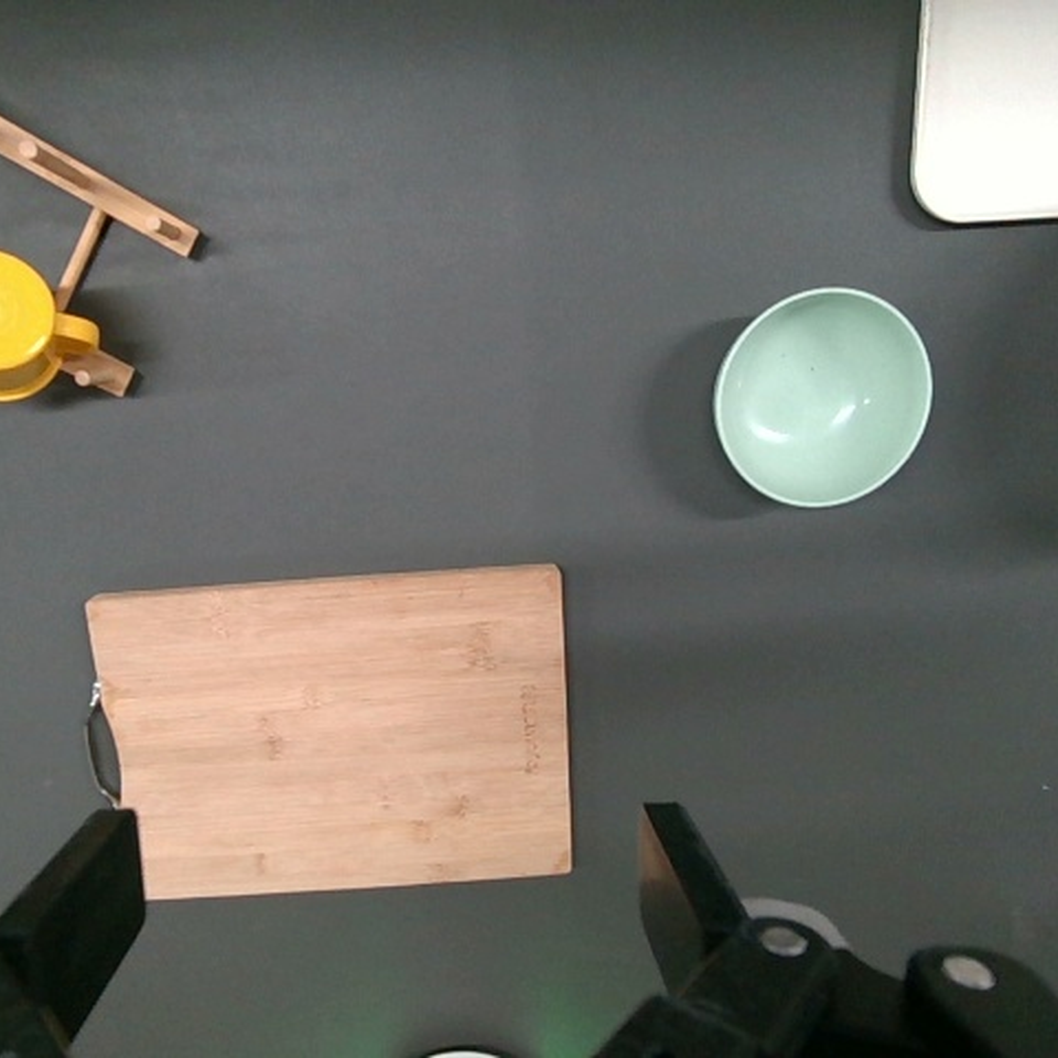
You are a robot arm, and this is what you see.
Relative to the camera, the wooden cutting board sits at a depth of sixty-one centimetres.
The span of the wooden cutting board from edge to edge is thirty-two centimetres.
